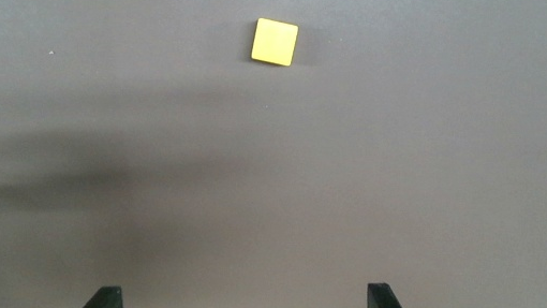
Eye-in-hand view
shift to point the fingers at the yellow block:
right by 18 mm, up by 146 mm
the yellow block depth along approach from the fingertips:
369 mm
